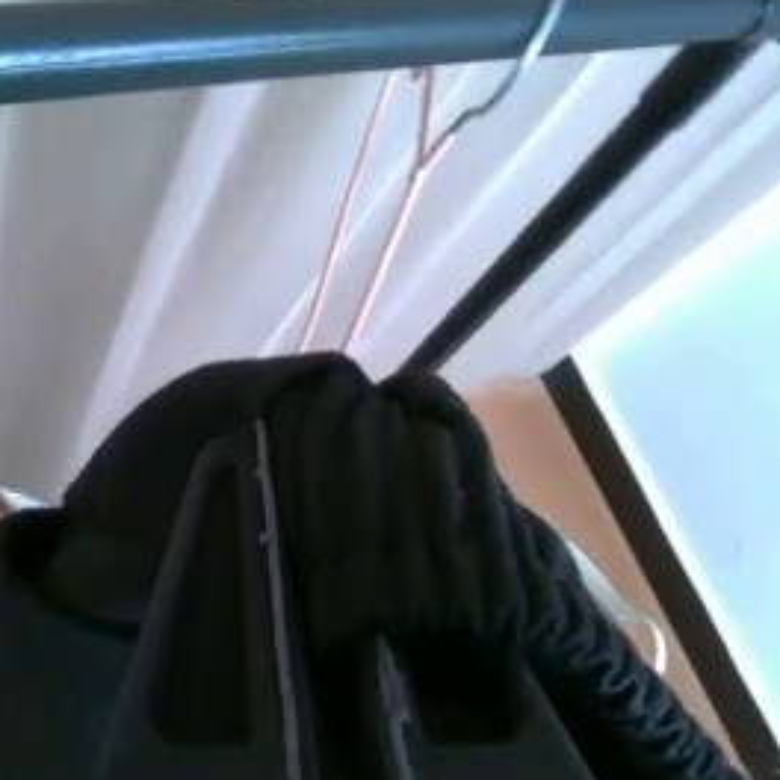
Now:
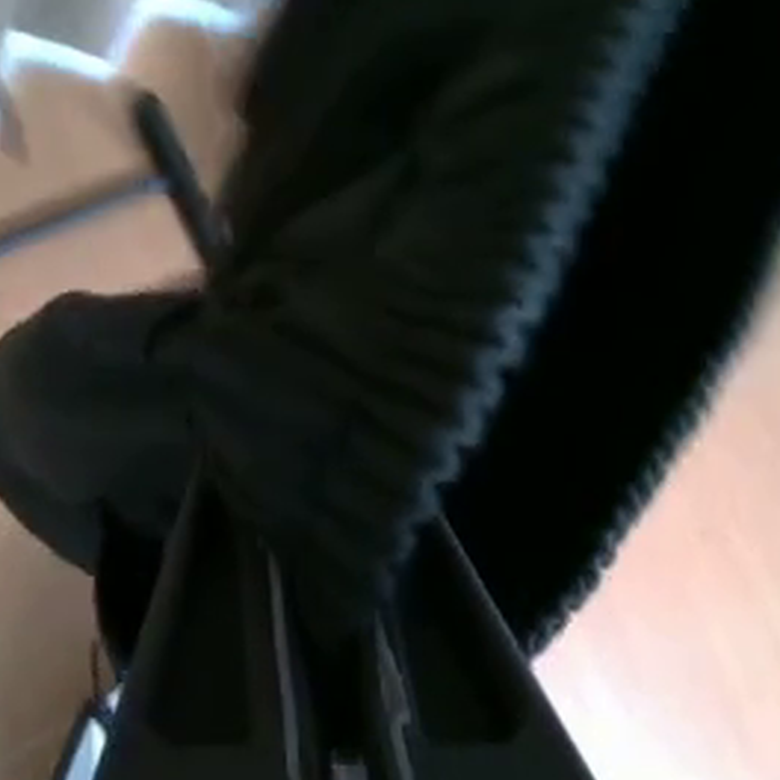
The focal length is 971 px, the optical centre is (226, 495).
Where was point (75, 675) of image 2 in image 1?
out of view
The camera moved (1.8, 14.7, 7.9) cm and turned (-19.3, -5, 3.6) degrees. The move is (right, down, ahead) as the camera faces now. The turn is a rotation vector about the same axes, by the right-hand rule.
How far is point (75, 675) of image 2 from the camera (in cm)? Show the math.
Match in image 1: out of view, so can't triangulate
Depth by eye ≈ 127.5 cm
